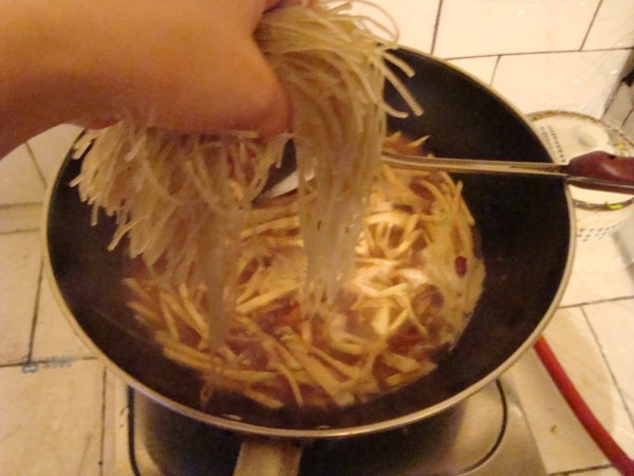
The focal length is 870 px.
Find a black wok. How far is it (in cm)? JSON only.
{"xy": [490, 329], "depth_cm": 55.8}
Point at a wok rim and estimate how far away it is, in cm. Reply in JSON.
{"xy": [321, 431], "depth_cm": 47.1}
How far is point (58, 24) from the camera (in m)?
0.38
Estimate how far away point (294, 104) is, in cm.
46.0
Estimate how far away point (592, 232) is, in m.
0.71
